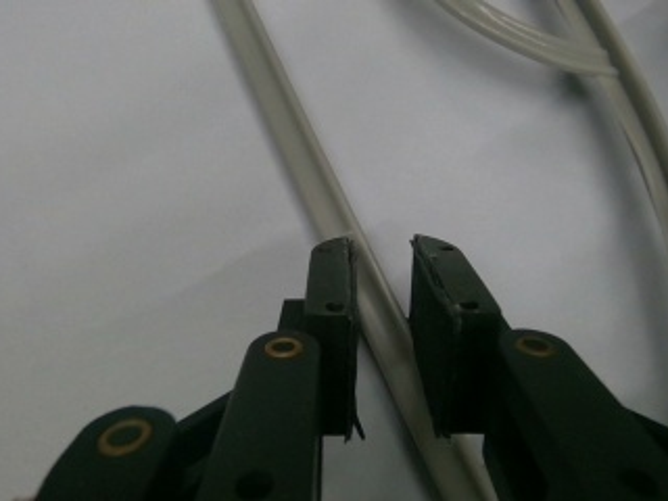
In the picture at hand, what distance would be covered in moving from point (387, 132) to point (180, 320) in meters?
0.066

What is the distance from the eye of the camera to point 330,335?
72mm

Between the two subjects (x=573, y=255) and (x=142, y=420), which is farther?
(x=573, y=255)

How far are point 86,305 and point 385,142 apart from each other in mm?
76

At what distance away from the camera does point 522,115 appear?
0.383ft

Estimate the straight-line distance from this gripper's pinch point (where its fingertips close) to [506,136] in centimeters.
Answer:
4.9

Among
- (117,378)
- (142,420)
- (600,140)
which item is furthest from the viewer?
(600,140)

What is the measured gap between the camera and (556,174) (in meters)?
0.109

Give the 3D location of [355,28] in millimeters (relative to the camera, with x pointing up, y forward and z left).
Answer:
(64, 129, -6)

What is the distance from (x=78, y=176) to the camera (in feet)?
0.337

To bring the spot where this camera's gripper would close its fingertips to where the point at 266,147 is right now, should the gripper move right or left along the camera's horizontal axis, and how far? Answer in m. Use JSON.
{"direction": "left", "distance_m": 0.026}

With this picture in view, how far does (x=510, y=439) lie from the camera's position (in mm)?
66

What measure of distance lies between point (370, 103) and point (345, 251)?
1.80 inches

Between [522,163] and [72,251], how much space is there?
0.346ft

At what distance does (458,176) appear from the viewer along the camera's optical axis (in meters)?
0.108

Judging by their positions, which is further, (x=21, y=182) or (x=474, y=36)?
(x=474, y=36)

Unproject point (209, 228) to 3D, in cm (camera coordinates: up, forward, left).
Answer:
(0.5, 10.0, 2.7)

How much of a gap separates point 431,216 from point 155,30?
9.1 cm

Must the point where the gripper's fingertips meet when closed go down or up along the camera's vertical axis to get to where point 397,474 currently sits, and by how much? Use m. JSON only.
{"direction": "down", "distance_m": 0.035}

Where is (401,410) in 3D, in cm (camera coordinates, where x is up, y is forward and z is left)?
(-3.2, 9.1, -1.4)

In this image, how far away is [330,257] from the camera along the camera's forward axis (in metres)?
0.090

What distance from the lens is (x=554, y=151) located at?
4.41 inches

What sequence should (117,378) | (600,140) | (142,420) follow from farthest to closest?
(600,140)
(117,378)
(142,420)

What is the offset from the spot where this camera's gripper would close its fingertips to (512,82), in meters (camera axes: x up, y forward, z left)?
(0.053, 0.008, -0.038)

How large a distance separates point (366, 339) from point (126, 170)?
0.066 metres

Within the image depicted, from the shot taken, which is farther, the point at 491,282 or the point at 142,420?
the point at 491,282

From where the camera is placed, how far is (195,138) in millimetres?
109
